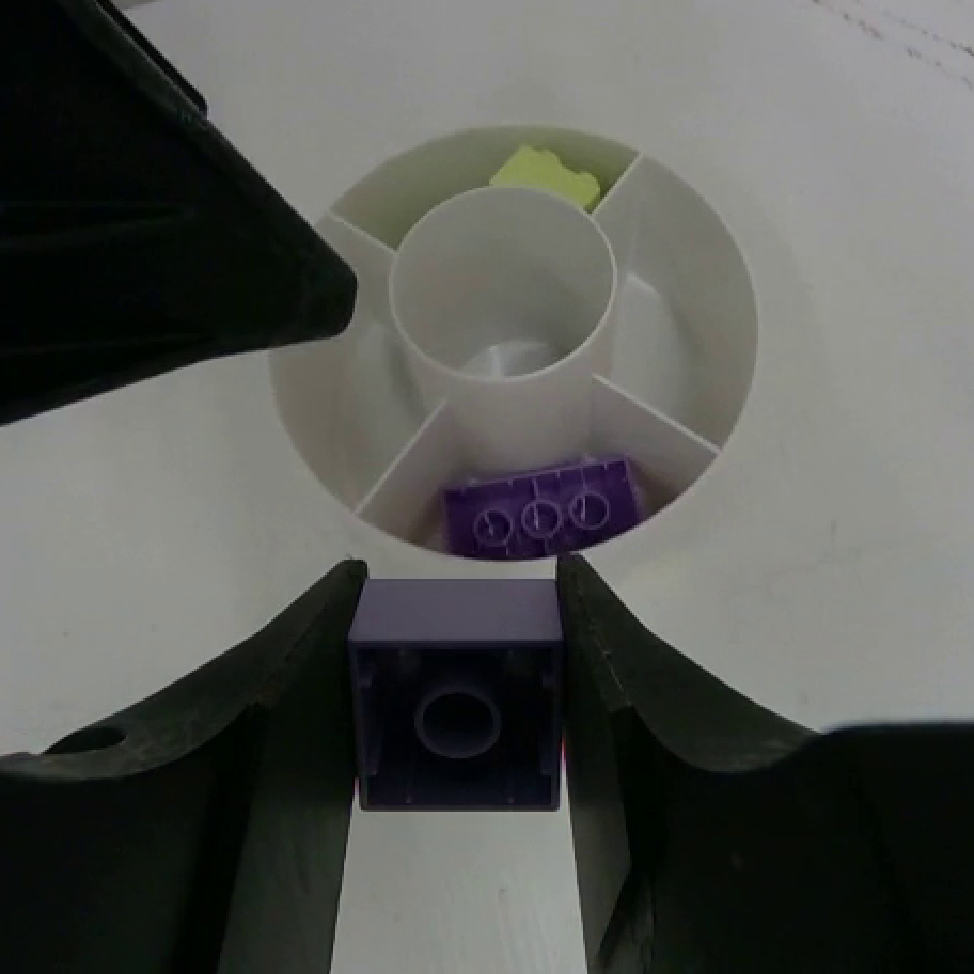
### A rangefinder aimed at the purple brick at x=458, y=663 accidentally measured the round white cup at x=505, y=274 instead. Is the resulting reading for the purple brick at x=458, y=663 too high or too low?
too high

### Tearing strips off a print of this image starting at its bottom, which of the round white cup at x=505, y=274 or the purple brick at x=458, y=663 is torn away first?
the purple brick

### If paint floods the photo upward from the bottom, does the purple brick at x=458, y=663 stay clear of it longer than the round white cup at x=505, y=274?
no

